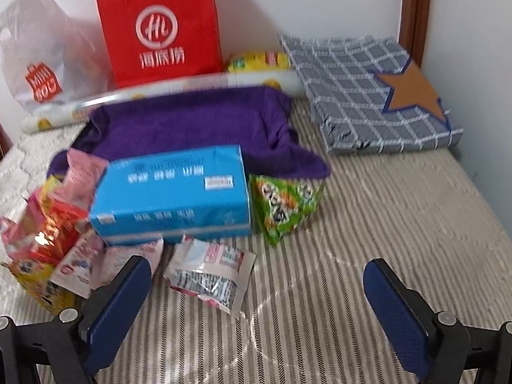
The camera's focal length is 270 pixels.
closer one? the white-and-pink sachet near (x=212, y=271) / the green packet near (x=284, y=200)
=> The white-and-pink sachet is nearer the lens.
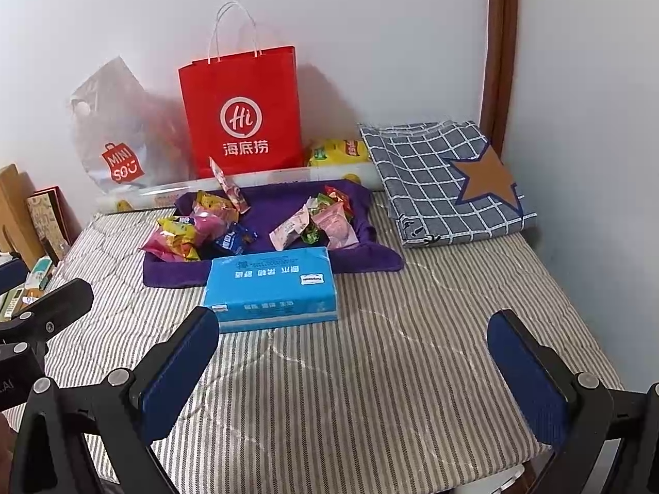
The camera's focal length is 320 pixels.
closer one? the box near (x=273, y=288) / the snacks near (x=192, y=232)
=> The box is nearer the lens.
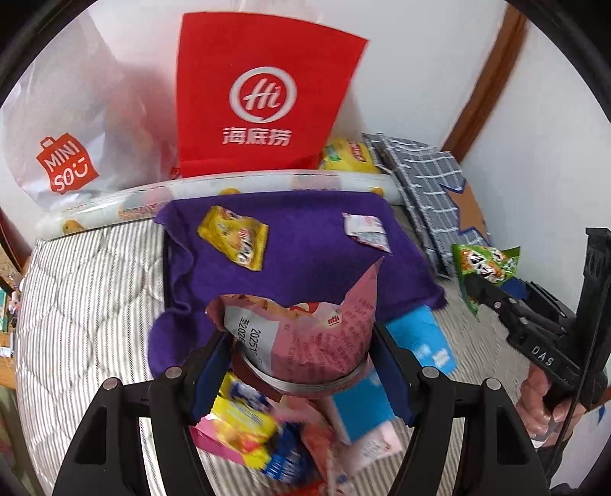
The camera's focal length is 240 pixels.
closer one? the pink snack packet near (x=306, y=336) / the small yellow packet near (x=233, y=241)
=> The pink snack packet is nearer the lens.
